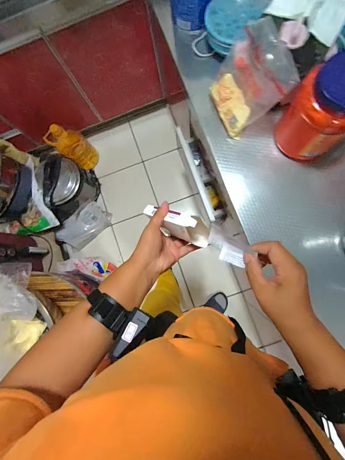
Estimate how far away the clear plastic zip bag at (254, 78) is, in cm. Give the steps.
Edge pixels: (215, 109), (287, 47)
Real size ≈ 21.4 cm
Size in the image = sqrt((287 - 215)^2 + (109 - 47)^2) = 95 px
Focal length ≈ 240 px
Depth = focal length * real size / size in the image = 240 * 21.4 / 95 = 54.1 cm
